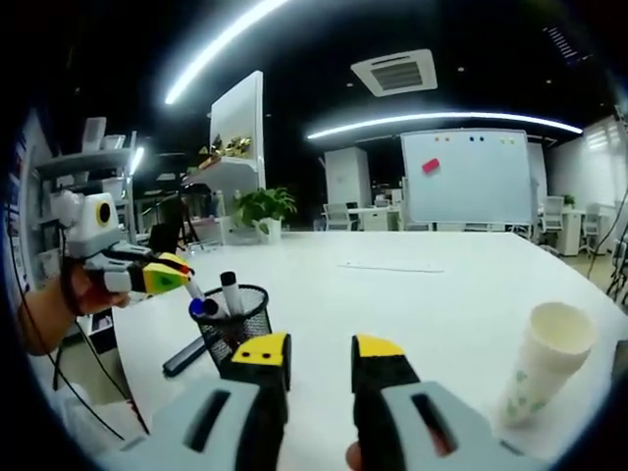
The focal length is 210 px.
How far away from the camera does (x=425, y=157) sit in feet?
3.676

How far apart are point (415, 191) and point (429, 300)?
1.038m

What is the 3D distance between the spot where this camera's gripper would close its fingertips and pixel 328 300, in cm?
26.8

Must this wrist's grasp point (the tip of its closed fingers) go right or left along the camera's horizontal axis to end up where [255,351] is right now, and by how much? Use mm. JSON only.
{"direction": "left", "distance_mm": 41}

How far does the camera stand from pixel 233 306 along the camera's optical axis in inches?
6.18

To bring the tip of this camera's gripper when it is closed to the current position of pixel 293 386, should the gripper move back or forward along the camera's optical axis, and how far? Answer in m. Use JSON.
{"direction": "forward", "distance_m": 0.050}

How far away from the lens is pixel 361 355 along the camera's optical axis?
83mm

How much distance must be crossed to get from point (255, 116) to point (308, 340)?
5.004 ft

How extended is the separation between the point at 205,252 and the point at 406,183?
126.8cm

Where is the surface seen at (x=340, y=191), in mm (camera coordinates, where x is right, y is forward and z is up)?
(493, 6007, 1308)

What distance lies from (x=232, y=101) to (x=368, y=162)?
17.250 feet

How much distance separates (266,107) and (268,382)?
12.468ft

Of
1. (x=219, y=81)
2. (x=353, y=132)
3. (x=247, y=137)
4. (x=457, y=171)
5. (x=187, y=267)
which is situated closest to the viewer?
(x=187, y=267)

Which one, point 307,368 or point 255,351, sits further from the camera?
point 307,368

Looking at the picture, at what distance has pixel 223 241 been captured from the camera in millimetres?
1131

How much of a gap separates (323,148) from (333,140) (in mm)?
708

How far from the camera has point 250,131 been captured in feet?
4.335

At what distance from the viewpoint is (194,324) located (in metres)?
0.299

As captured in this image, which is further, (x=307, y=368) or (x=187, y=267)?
(x=307, y=368)

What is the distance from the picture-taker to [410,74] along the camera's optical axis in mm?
1777

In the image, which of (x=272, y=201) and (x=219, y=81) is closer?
(x=272, y=201)

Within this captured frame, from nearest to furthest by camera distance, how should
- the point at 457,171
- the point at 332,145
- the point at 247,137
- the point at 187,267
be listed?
the point at 187,267 < the point at 457,171 < the point at 247,137 < the point at 332,145

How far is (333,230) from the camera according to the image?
3.702 m

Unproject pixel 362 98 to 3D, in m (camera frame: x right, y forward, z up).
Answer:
(0.657, 2.865, 2.306)

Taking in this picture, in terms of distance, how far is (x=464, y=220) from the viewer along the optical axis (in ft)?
3.452

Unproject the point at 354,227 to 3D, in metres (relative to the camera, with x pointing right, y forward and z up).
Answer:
(0.580, 3.791, 0.165)

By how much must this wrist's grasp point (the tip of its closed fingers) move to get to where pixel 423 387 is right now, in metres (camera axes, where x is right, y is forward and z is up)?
(0.023, -0.077, 0.003)
